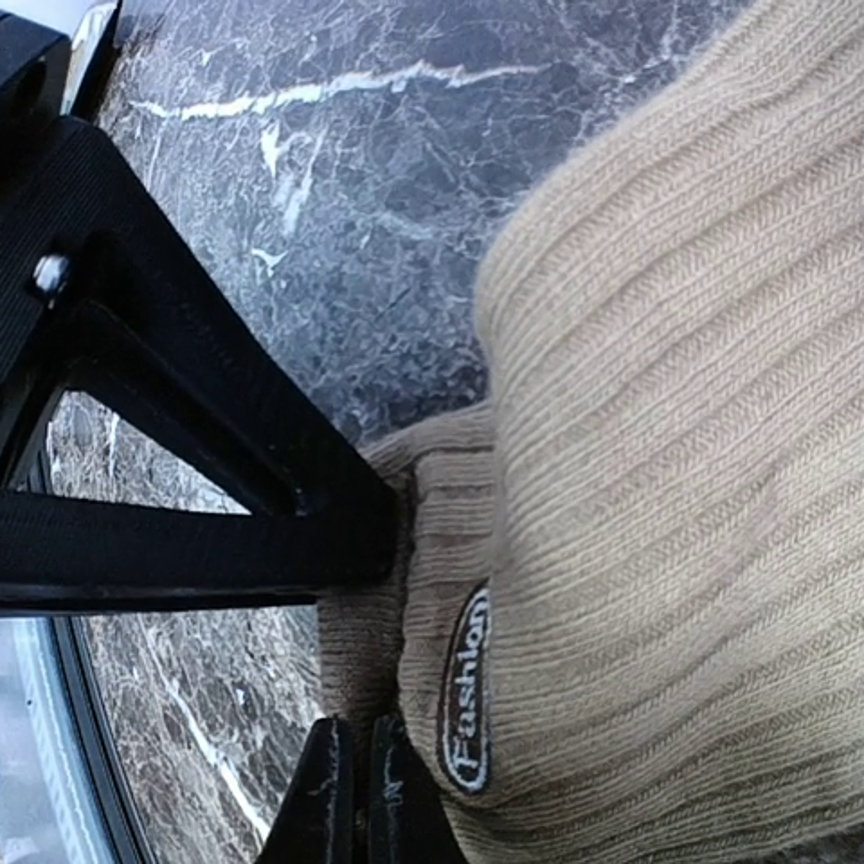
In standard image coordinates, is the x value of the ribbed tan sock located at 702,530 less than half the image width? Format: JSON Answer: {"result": "no"}
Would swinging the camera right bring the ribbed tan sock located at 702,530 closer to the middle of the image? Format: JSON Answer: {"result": "yes"}
